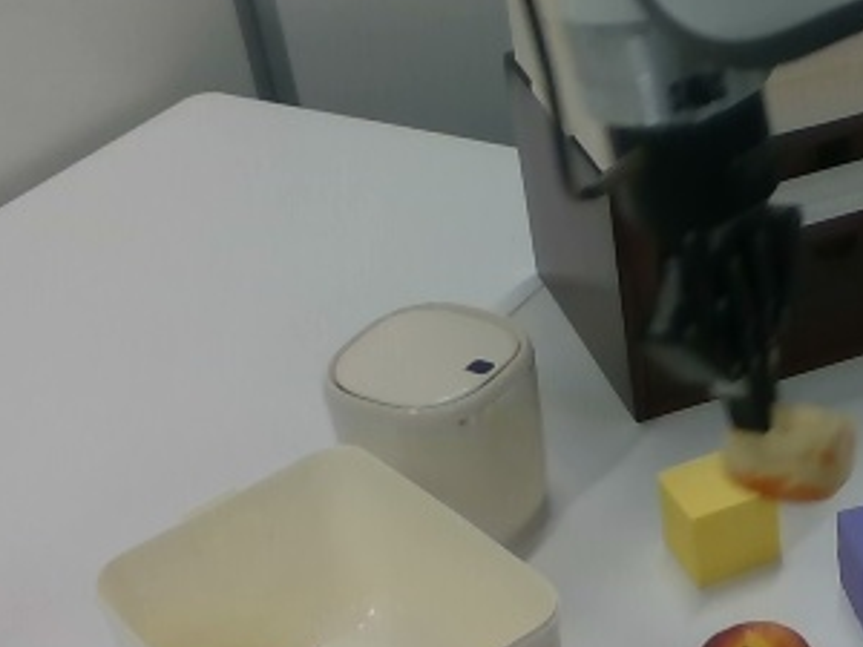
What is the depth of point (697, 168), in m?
0.77
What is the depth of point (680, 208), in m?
0.78
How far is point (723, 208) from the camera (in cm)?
78.3
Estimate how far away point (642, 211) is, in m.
0.80
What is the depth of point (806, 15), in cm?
61.7
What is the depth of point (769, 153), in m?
0.79
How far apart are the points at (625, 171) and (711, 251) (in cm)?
5.5
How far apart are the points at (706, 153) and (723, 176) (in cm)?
1.4
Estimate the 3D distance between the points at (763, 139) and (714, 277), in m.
0.07
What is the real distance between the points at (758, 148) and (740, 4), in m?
0.17
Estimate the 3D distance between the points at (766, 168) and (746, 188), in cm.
1.5
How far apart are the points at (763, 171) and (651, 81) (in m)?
0.07
